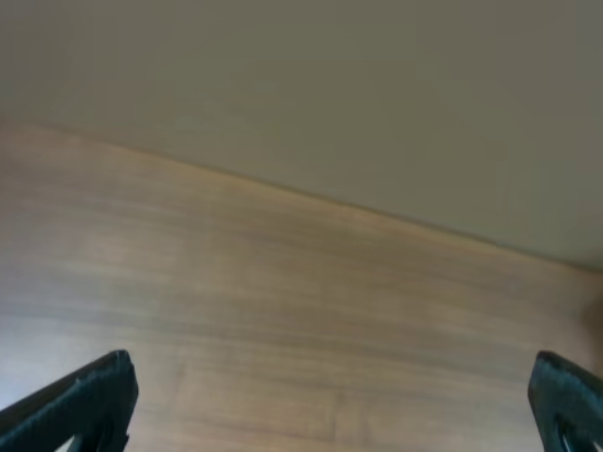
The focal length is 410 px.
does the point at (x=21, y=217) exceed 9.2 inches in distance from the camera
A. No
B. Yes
B
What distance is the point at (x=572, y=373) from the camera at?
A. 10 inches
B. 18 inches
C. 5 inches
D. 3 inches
D
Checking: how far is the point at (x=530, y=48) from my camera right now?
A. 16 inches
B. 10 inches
A
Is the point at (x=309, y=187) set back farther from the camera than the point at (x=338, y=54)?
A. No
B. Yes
B
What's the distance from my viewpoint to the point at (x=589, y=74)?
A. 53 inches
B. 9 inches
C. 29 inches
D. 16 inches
D
